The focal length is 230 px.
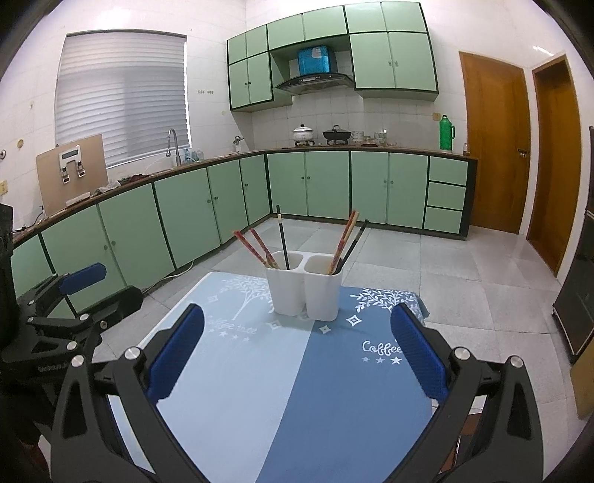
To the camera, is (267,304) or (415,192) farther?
(415,192)

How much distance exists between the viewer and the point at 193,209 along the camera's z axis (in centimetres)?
163.0

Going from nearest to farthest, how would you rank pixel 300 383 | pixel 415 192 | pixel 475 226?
pixel 300 383 → pixel 415 192 → pixel 475 226

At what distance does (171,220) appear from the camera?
147.5cm

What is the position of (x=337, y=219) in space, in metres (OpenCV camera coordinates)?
(0.408, -0.236, 2.308)

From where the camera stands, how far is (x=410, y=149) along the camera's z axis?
5.491ft

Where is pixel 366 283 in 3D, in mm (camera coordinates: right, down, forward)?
(439, 259, 1385)

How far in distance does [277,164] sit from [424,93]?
1.69 metres

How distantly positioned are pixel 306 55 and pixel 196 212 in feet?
6.61

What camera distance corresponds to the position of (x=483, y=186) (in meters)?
1.84

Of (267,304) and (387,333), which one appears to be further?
(267,304)

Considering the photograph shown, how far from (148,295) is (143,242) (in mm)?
395

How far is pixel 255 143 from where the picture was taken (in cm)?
294.8

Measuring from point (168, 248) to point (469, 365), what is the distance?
5.742ft

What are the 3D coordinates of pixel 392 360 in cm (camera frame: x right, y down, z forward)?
(16.8, 20.8, 33.8)

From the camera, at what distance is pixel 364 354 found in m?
0.36

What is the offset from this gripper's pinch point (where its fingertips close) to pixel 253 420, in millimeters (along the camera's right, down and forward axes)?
(-67, 229, 131)

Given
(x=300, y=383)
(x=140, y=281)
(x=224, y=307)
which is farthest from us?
(x=140, y=281)

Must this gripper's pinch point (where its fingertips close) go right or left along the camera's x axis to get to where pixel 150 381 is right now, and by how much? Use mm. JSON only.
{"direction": "left", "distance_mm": 54}

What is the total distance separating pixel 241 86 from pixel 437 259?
8.990 ft

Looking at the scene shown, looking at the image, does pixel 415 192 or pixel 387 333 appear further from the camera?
pixel 415 192

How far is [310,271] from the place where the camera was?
1.454 feet

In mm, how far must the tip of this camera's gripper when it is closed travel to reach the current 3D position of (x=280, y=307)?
360

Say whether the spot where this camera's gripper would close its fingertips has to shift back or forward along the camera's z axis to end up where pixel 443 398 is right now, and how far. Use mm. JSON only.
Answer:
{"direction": "back", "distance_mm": 74}

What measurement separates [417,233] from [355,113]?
1.47 m

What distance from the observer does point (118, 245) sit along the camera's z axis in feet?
3.68

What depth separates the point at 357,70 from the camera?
161.4cm
